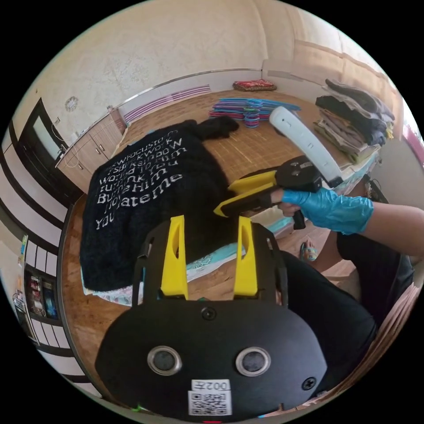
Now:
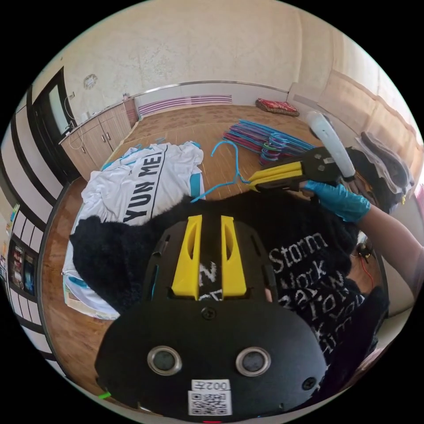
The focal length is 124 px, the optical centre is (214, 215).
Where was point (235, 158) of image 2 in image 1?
hidden
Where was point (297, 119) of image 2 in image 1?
[275, 91]
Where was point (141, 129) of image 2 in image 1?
[133, 132]
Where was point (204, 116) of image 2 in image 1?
[188, 107]
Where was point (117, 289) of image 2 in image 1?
[135, 236]
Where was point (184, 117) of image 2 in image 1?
[170, 112]
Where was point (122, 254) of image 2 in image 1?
[138, 207]
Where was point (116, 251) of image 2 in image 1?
[133, 206]
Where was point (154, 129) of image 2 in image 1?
[145, 128]
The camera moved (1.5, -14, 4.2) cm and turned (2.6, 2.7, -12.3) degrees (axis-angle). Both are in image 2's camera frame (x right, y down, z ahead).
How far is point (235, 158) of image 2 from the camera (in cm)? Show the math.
Match in image 1: hidden, so can't triangulate
Estimated depth ≈ 49.6 cm
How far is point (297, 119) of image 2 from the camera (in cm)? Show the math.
Match in image 1: (275, 91)
Lens distortion: too large to triangulate
Estimated depth ≈ 117.1 cm
